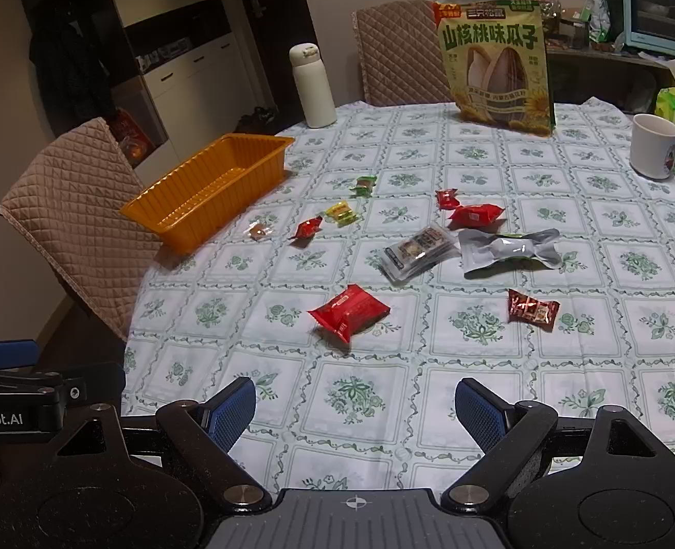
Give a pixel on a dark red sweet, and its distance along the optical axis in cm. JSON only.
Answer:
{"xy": [531, 308], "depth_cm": 32.4}

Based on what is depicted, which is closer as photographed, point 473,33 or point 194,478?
point 194,478

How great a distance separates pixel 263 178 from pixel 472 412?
0.56 meters

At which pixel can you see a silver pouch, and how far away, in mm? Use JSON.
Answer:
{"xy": [508, 249], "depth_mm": 375}

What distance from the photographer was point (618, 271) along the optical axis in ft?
1.11

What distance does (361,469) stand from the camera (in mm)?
273

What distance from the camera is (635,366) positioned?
0.26 metres

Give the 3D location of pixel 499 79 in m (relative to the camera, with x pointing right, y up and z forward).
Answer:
(0.270, 0.336, 0.553)

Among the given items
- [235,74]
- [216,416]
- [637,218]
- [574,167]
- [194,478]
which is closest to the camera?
[194,478]

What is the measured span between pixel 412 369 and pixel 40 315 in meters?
2.35

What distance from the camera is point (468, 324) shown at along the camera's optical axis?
1.137 ft

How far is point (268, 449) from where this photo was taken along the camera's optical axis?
0.988 feet

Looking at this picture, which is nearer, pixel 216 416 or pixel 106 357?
pixel 216 416

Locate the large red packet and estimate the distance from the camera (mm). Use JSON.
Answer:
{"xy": [349, 314], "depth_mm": 360}

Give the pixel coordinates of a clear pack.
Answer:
[418,249]

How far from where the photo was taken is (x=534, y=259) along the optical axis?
0.38 m

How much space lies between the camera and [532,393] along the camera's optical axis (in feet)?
0.92

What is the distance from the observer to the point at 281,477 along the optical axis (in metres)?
0.28

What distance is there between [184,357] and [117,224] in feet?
2.66

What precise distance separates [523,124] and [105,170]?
42.37 inches

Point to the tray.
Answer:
(207, 193)

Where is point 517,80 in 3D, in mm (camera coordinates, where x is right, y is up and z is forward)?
(296, 329, 534)
